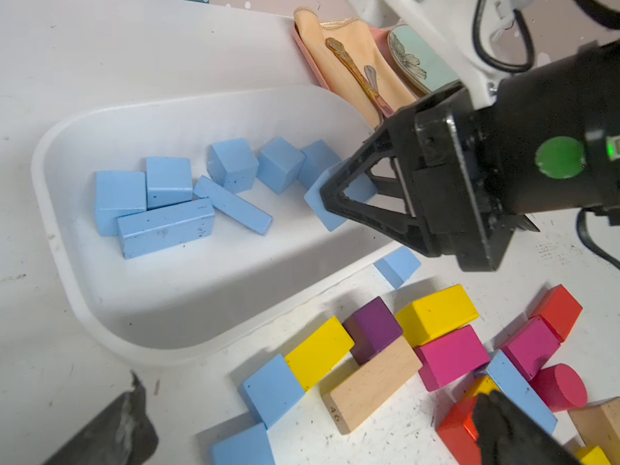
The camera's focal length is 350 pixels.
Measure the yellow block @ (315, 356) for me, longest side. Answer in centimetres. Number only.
4.6
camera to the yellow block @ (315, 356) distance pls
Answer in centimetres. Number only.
23.5
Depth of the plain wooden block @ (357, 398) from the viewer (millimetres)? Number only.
226
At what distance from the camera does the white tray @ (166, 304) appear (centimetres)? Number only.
23.1
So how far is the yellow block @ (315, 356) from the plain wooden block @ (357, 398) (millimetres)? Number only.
36
